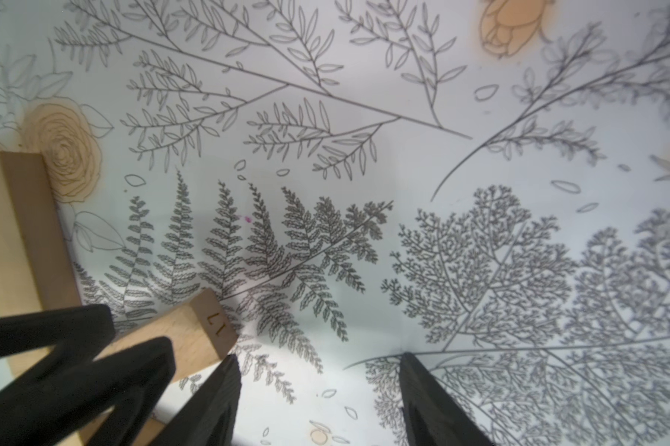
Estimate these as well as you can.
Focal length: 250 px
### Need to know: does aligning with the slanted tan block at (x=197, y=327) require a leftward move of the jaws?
yes

